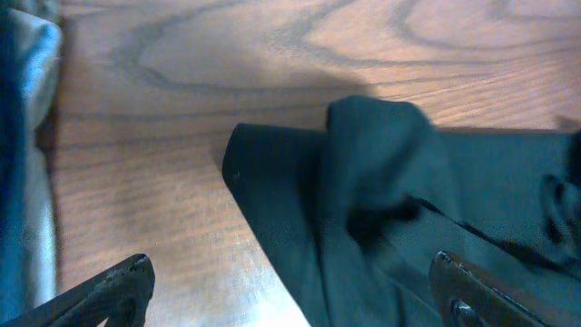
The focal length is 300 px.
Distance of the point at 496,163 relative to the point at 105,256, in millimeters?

285 millimeters

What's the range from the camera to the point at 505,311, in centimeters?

6.4 centimeters

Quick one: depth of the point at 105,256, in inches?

6.6 inches

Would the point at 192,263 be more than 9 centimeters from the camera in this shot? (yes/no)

Yes

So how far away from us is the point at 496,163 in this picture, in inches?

9.3 inches

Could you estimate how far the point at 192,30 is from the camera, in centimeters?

20.0 centimeters

